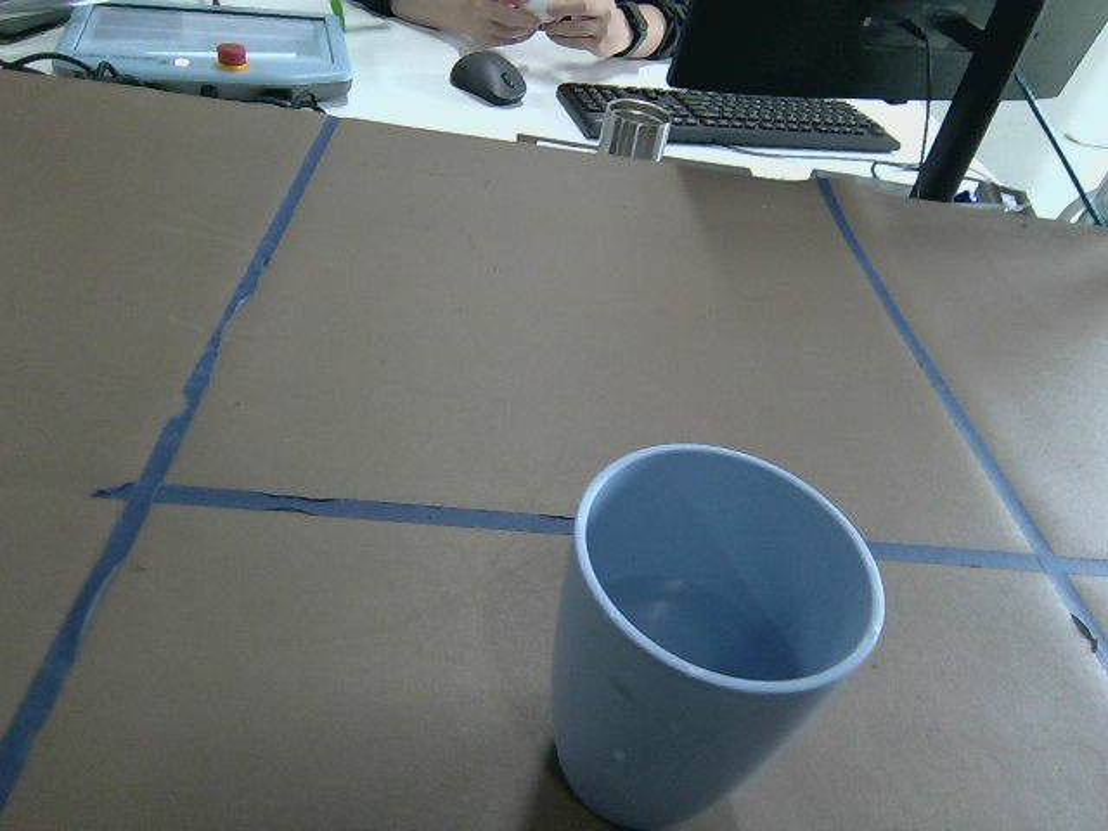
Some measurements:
[request] To pick up the blue cup @ column 724, row 598, how wide is it across?
[reply] Best guess: 2.8 inches.
[request] Looking at this picture, how long is the blue cup @ column 724, row 598?
[reply] About 4.3 inches, I think.
